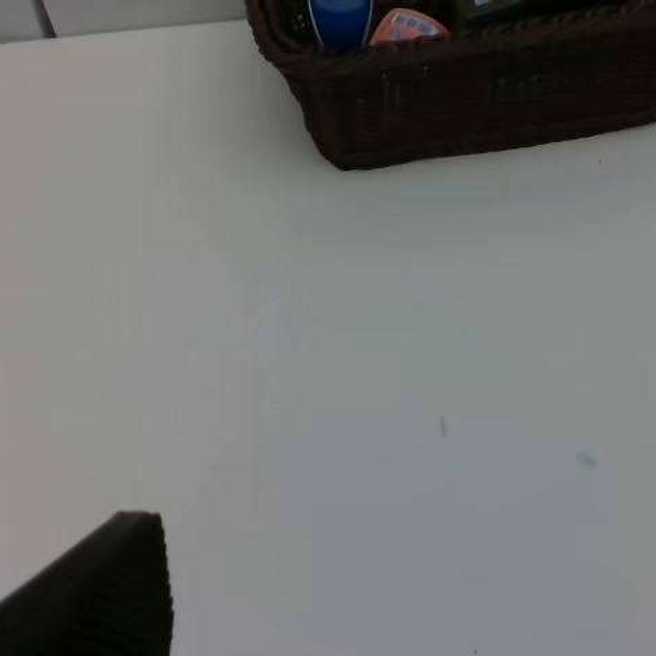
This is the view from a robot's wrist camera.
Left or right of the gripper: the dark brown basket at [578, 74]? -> Right.
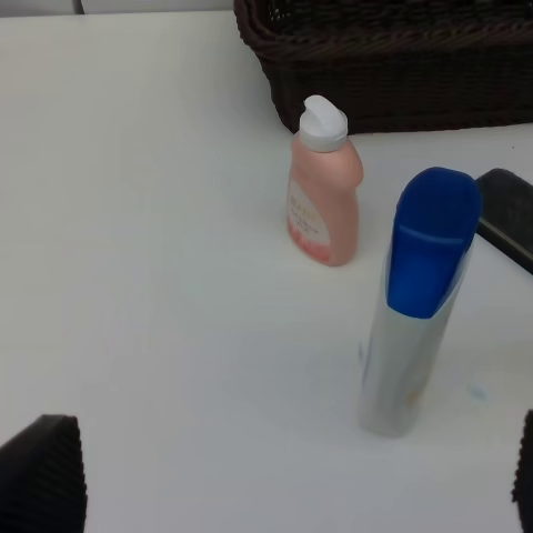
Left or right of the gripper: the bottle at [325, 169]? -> Right.
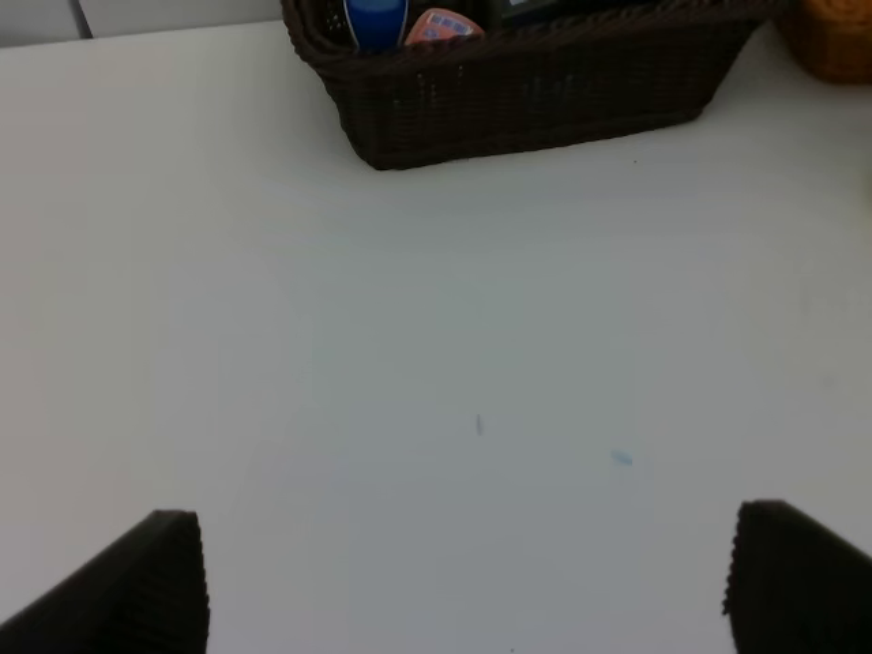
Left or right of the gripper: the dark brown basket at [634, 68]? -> Right.
